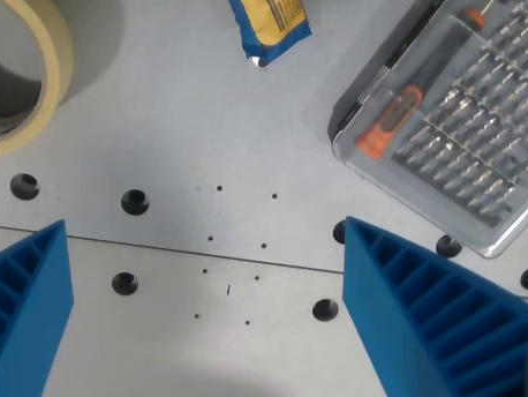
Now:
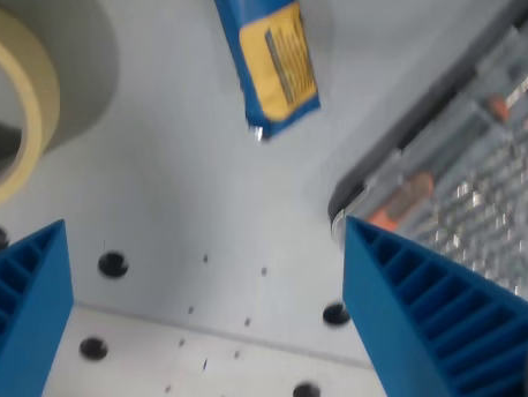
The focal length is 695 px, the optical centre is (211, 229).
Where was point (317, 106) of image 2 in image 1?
[308, 32]
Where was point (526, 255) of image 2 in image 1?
[517, 154]
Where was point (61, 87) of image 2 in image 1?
[73, 37]
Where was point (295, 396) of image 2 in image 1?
[315, 314]
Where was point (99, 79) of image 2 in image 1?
[107, 26]
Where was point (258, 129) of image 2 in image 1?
[255, 59]
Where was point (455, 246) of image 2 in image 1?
[449, 149]
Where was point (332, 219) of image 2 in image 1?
[333, 139]
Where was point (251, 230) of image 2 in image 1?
[259, 157]
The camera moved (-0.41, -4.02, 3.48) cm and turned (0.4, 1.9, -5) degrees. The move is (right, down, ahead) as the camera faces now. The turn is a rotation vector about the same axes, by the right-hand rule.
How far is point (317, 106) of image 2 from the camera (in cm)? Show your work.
In image 1: (308, 32)
Lens distortion: small
Without the rotation = (308, 32) rotated by (-0.4, -1.9, 5) degrees = (301, 46)
Shift in y = 46 - 106 = -60 px
Pixels from centre = 46 - 229 = -183 px
Depth = (focal length * move down - pixels from centre * move ahead) / shift = (695 * (-4.02) - (-183) * 3.48) / (-60) = (-2793.9 - (-636.84)) / (-60) = -2157.06 / (-60) = 36.0 cm
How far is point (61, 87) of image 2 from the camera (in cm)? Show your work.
In image 1: (73, 37)
Lens distortion: small
Without the rotation = (73, 37) rotated by (-0.4, -1.9, 5) degrees = (66, 29)
Shift in y = 29 - 87 = -58 px
Pixels from centre = 29 - 229 = -200 px
Depth = (focal length * move down - pixels from centre * move ahead) / shift = (695 * (-4.02) - (-200) * 3.48) / (-58) = (-2793.9 - (-696)) / (-58) = -2097.9 / (-58) = 36.2 cm
